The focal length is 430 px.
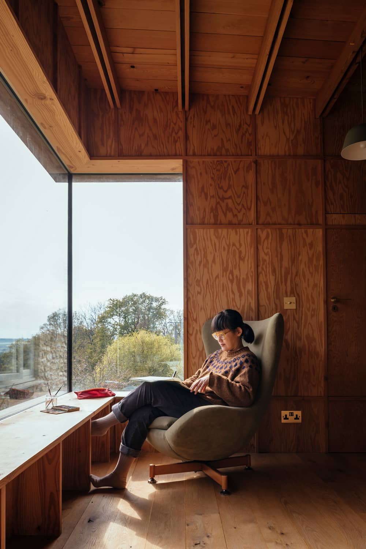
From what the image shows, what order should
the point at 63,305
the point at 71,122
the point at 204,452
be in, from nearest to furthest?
the point at 204,452 < the point at 71,122 < the point at 63,305

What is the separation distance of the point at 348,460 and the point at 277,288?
4.51 ft

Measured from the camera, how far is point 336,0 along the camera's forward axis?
2.71 metres

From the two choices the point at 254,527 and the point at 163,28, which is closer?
the point at 254,527

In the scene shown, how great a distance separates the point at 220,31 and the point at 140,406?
8.42 feet

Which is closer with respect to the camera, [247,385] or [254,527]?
[254,527]

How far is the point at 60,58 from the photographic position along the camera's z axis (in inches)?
110

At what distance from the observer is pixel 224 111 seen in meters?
3.69

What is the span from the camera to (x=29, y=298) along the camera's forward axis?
9.21 feet

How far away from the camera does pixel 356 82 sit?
3.46 meters

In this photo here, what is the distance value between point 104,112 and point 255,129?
128 cm

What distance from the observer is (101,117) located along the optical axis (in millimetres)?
3654

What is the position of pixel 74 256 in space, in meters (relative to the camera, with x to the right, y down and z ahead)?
(-0.97, -0.16, 3.85)

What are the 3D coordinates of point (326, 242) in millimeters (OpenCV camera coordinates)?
(1180, -263, 3568)

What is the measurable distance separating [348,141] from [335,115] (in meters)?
1.01

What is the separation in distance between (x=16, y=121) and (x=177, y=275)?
182 cm

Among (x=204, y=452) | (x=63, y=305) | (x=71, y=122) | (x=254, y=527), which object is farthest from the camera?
(x=63, y=305)

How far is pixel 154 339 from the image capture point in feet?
12.4

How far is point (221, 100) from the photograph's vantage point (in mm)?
3701

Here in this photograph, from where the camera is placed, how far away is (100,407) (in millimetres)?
2852

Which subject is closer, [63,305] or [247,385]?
[247,385]

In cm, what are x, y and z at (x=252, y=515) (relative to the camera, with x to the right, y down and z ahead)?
(36, 124, 223)

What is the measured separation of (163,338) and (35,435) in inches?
73.9
